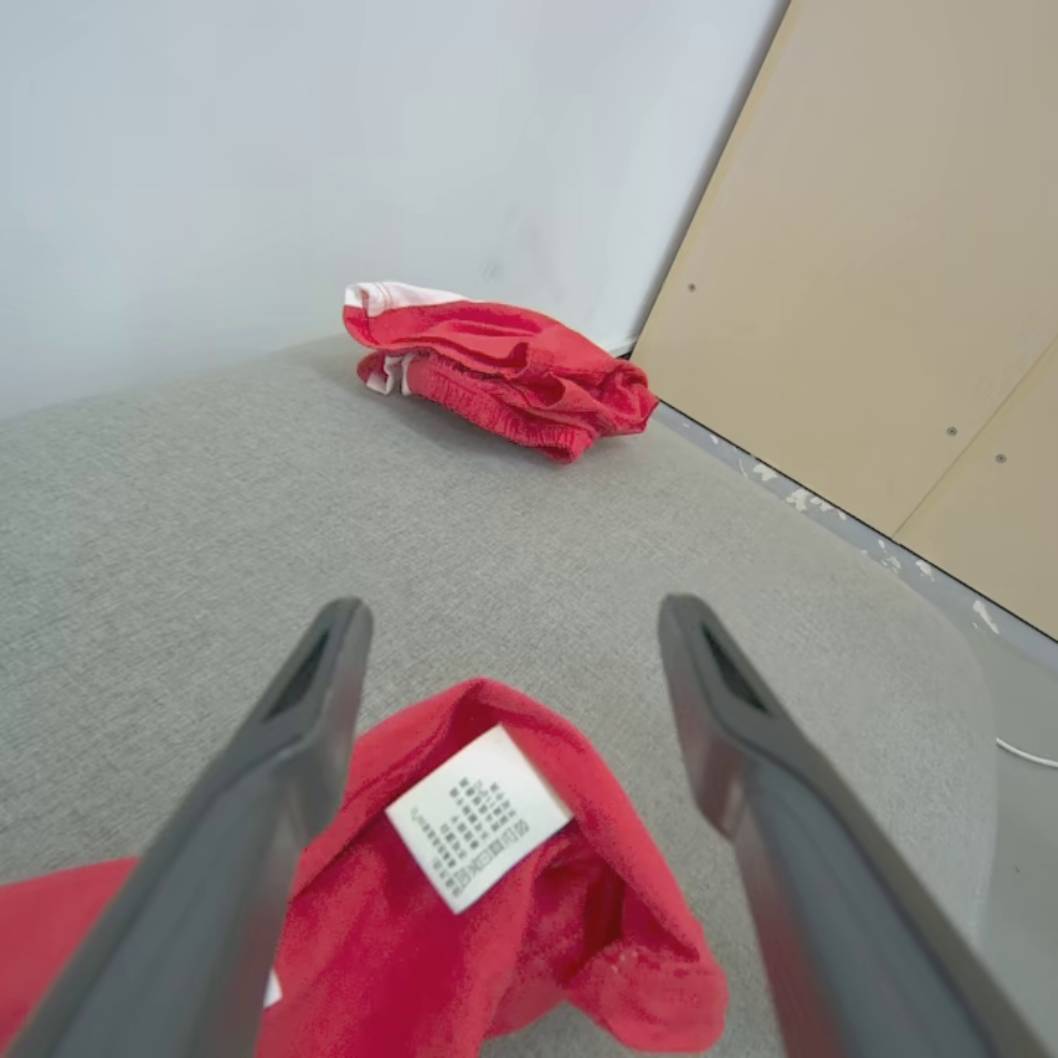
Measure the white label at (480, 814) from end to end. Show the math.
True size: about 2.9 cm
Edges: (417, 865), (536, 769)
Size in pixels = sqrt((536 - 417)^2 + (865 - 769)^2) = 153 px
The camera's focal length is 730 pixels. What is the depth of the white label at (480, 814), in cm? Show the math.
Distance = focal length * true size / size in pixels = 730 * 2.9 / 153 = 13.8 cm
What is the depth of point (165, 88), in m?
0.46
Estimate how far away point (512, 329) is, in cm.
44.9
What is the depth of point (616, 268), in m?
1.10
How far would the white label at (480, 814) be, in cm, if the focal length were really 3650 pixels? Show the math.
Distance = focal length * true size / size in pixels = 3650 * 2.9 / 153 = 69.2 cm
